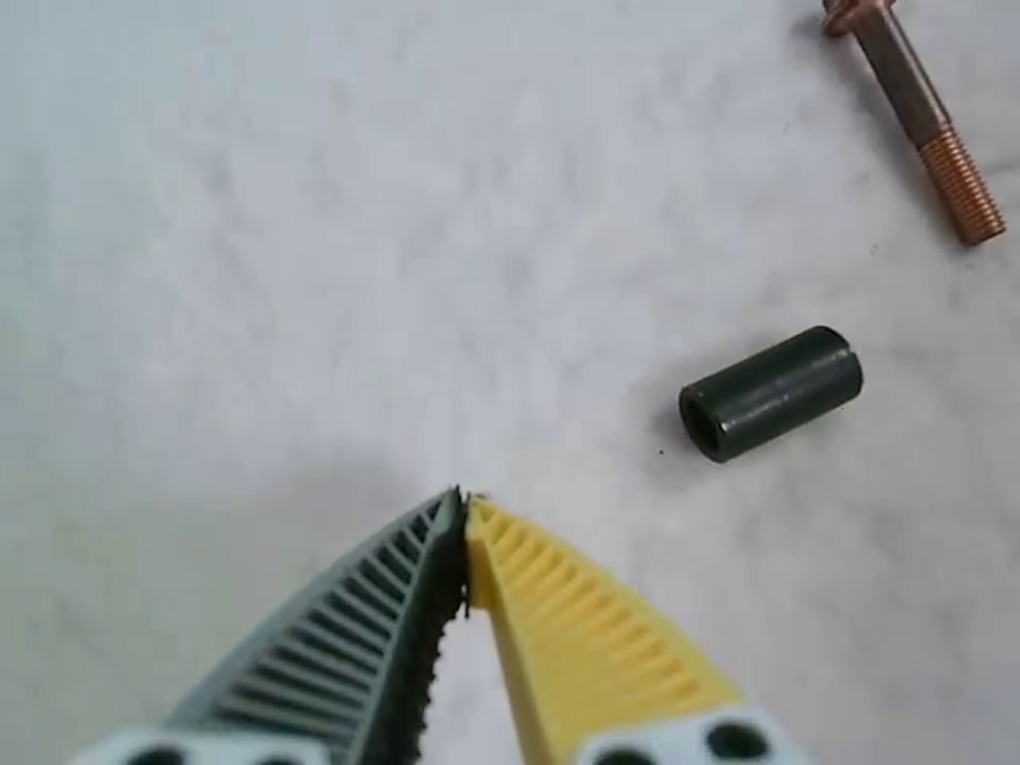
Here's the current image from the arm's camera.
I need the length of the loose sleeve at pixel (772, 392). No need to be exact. Approximately 4 centimeters.
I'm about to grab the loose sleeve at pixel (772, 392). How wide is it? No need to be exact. 2 centimeters, roughly.
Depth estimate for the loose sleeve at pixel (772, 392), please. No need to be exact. 15 centimeters or so.
